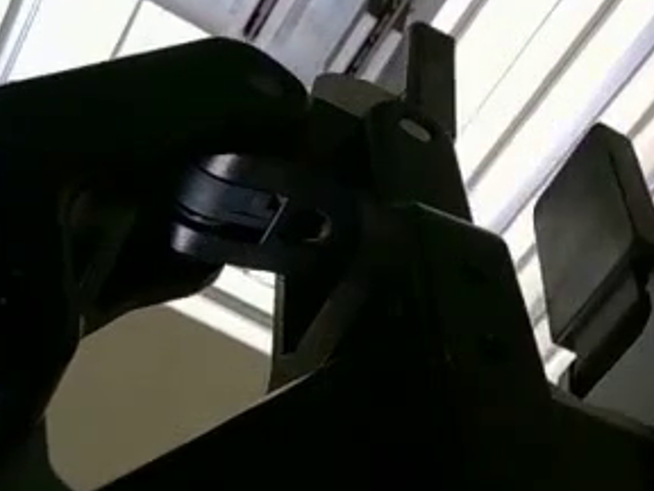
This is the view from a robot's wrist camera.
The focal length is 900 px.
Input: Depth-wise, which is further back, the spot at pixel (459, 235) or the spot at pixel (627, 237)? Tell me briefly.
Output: The spot at pixel (627, 237) is the more distant one.
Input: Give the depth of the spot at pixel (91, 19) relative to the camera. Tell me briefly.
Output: The camera is 13.4 in from the spot at pixel (91, 19).
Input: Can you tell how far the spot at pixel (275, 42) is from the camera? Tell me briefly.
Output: It's about 12.8 in away.
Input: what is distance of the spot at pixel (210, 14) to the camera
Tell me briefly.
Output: It's 12.8 in away.
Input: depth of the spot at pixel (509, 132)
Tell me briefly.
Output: Roughly 13.4 in.
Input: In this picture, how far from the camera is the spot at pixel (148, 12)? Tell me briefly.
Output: The camera is 13.2 in from the spot at pixel (148, 12).
